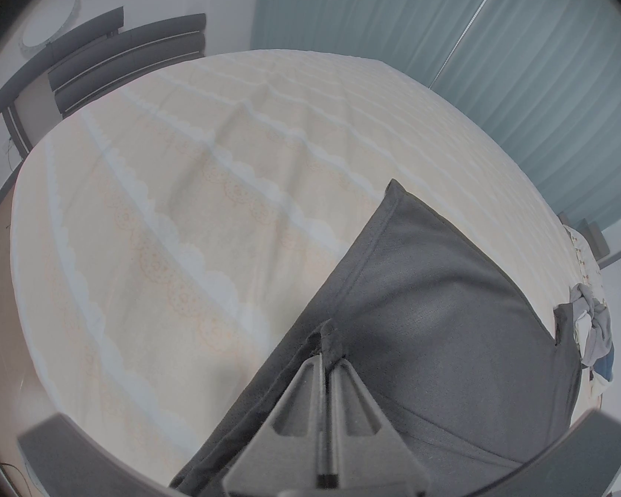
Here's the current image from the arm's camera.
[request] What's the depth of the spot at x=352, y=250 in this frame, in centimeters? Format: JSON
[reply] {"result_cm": 13.5}
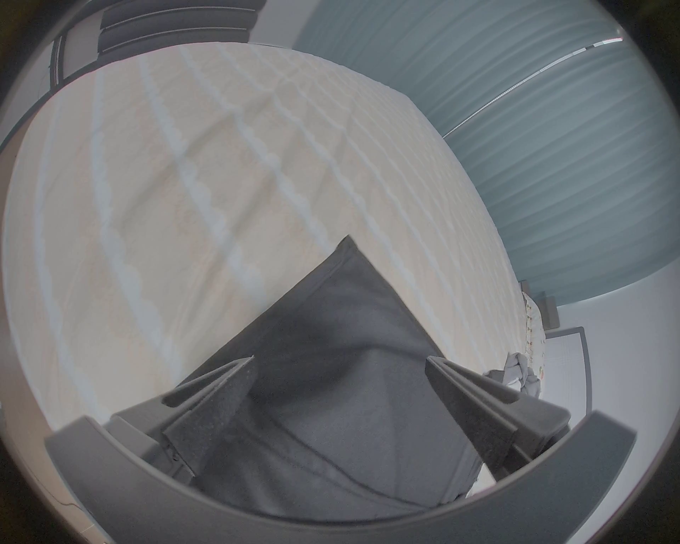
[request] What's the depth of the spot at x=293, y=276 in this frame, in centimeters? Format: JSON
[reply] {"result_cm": 14.8}
